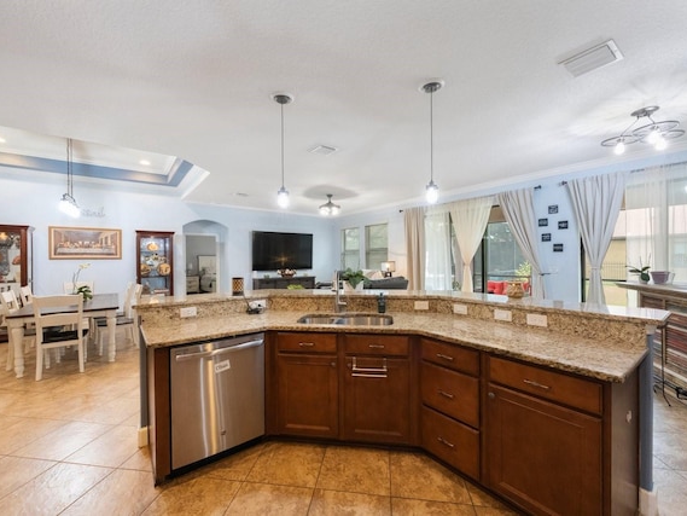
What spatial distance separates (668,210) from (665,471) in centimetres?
310

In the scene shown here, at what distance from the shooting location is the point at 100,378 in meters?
3.50

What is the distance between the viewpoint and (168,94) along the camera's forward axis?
2368 millimetres

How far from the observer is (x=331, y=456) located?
2.20 m

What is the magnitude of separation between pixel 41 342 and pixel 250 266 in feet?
14.2

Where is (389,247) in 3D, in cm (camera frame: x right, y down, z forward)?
(107, -26, 741)

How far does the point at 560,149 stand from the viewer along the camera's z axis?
3.77m

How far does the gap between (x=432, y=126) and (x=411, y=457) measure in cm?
281

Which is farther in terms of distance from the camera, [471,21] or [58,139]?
[58,139]

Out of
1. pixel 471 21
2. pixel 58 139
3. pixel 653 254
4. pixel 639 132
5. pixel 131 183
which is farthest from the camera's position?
pixel 131 183

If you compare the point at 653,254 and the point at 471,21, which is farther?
the point at 653,254

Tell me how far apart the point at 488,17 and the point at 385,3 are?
559 mm

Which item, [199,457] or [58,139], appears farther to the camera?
[58,139]

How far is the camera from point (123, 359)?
4.16 m

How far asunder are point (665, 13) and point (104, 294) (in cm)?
726

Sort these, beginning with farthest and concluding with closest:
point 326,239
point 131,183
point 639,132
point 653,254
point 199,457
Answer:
point 326,239 > point 131,183 > point 653,254 > point 639,132 > point 199,457

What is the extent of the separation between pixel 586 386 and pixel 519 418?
384 millimetres

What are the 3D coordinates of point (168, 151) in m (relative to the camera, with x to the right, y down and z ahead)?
(-2.07, -1.25, 3.61)

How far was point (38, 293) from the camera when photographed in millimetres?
5174

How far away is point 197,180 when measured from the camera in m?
5.32

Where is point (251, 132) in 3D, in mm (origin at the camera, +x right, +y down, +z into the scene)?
(-927, -1262, 3103)

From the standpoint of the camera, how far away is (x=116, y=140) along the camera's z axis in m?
3.21

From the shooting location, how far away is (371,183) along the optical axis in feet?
17.3
